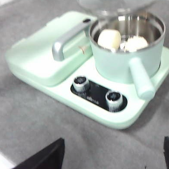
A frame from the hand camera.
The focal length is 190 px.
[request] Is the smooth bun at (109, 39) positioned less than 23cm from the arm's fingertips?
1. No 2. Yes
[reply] 1
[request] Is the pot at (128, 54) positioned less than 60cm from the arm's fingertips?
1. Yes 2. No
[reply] 1
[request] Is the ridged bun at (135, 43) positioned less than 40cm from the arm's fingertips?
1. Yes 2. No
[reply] 1
